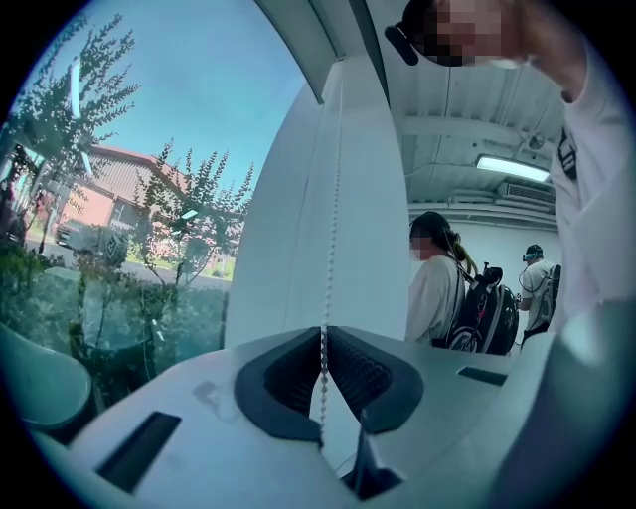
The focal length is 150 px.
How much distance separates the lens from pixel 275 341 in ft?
0.254

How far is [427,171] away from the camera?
1.738m

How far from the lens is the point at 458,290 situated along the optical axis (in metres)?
0.442

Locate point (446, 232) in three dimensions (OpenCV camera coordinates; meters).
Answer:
(0.588, -0.104, 0.577)

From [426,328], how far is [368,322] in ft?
1.455

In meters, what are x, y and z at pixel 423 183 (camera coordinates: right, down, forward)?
(1.648, -1.133, 1.990)

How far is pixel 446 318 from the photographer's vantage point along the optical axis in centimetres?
44.0

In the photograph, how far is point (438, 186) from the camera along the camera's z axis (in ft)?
6.340

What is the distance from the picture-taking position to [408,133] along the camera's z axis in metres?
1.172

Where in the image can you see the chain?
(332, 249)

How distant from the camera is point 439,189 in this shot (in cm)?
198.2

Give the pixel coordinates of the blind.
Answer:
(299, 229)

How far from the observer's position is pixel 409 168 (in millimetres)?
1791
